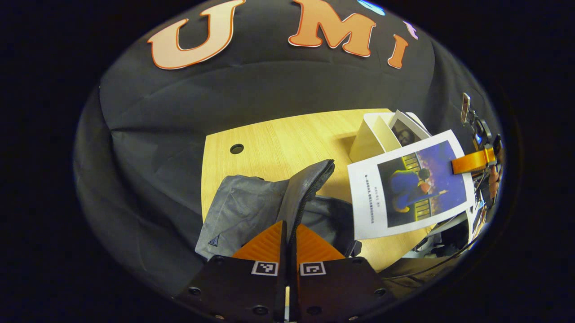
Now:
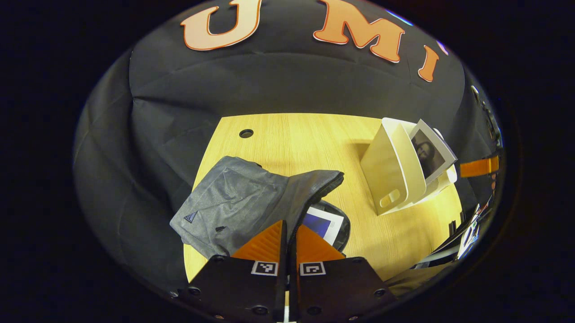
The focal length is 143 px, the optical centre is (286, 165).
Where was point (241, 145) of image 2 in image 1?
[236, 161]
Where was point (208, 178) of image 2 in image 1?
[217, 202]
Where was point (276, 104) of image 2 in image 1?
[258, 114]
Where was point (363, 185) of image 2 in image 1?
hidden
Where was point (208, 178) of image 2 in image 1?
[217, 201]
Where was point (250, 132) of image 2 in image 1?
[240, 146]
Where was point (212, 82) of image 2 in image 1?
[190, 102]
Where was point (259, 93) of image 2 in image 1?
[240, 106]
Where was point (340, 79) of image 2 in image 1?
[316, 80]
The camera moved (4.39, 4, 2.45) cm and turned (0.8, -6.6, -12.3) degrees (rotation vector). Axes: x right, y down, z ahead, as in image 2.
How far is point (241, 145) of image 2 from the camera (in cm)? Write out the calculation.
In image 1: (236, 161)
Lens distortion: small
With the camera's turn undone = (236, 161) rotated by (-0.8, 6.6, 12.3) degrees = (255, 155)
Parallax in x = 255 − 241 = 14 px
Pixels from centre = 255 − 286 = -31 px
Depth = (focal length × move right − pixels from centre × move ahead) / parallax = (143 × 4.39 − (-31) × 2.45) / 14 = (627.77 − (-75.95)) / 14 = 703.72 / 14 = 50.3 cm
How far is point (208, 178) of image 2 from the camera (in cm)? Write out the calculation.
In image 1: (217, 201)
Lens distortion: too large to triangulate
Depth ≈ 35.0 cm
